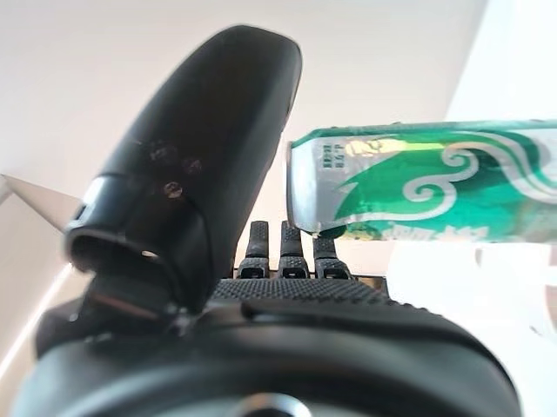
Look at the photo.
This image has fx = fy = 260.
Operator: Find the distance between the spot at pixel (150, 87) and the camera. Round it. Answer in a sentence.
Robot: The picture puts the spot at pixel (150, 87) at a depth of 34 centimeters.
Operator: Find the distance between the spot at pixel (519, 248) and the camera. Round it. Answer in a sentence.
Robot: The picture puts the spot at pixel (519, 248) at a depth of 20 centimeters.
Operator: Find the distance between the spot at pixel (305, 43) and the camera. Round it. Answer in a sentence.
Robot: The picture puts the spot at pixel (305, 43) at a depth of 27 centimeters.
